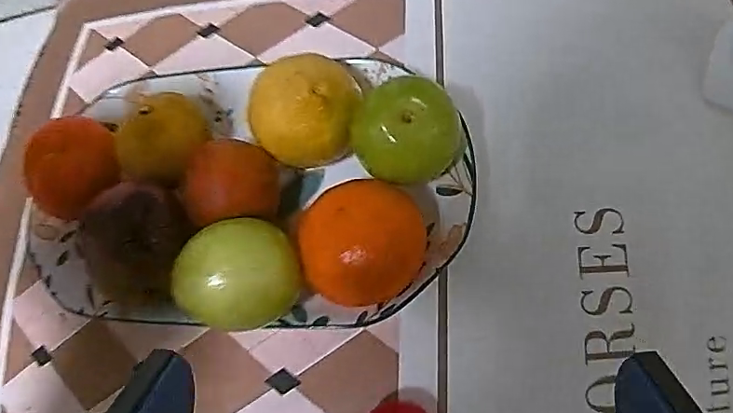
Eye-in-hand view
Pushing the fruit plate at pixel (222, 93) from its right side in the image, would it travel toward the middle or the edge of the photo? the edge
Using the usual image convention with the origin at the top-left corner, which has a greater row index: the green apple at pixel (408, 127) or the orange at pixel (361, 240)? the orange
